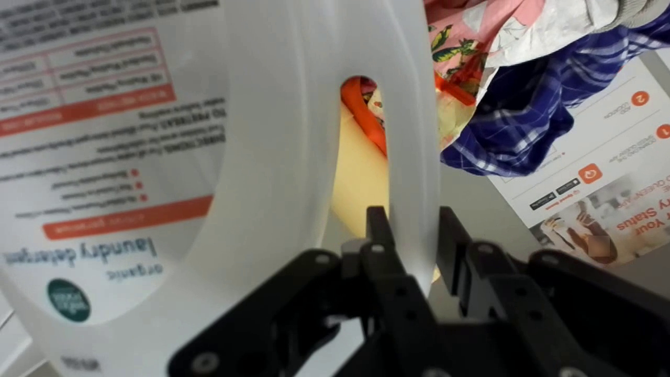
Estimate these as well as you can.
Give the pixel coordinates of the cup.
no cup visible
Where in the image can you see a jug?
(282, 157)
